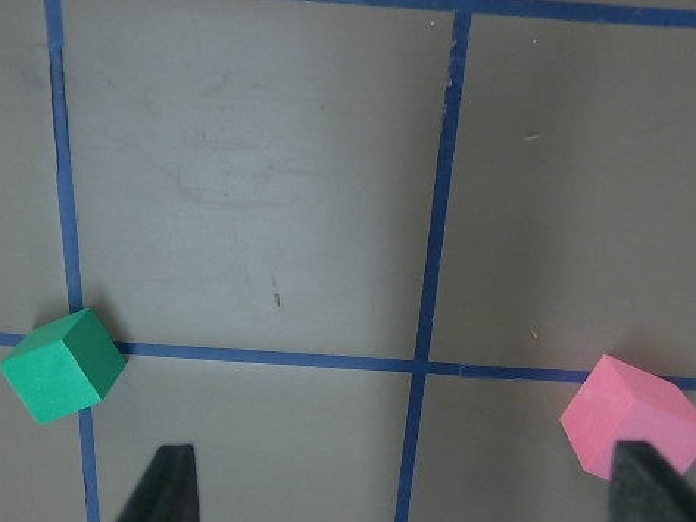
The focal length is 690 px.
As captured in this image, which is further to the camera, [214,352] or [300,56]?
[214,352]

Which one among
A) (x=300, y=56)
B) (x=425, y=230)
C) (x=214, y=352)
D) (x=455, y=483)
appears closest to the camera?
(x=300, y=56)

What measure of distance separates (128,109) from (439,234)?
0.687ft

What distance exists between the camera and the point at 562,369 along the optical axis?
1.579 ft

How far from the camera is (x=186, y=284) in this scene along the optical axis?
0.465 meters

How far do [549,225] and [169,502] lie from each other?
367mm

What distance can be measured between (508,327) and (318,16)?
236 mm

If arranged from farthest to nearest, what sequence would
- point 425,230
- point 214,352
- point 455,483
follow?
1. point 455,483
2. point 214,352
3. point 425,230

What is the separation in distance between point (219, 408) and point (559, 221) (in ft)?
0.888

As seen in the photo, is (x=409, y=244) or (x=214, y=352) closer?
(x=409, y=244)

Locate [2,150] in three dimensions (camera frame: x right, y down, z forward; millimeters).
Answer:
(-217, -69, 436)

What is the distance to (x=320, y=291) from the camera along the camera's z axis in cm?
46.5

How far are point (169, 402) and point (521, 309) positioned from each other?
259 mm

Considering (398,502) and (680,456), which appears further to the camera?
(398,502)

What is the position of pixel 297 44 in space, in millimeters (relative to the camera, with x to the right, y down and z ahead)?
(-29, -127, 411)

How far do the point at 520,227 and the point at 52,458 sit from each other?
38.2 centimetres

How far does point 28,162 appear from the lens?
43.9 centimetres

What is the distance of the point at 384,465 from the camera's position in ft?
1.681

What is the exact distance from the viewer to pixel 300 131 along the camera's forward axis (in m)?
0.429

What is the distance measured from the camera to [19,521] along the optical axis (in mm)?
537

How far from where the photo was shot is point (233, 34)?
0.410 m

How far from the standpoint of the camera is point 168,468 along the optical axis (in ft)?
0.427

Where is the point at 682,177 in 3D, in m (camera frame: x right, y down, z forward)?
(0.210, -0.053, 0.433)
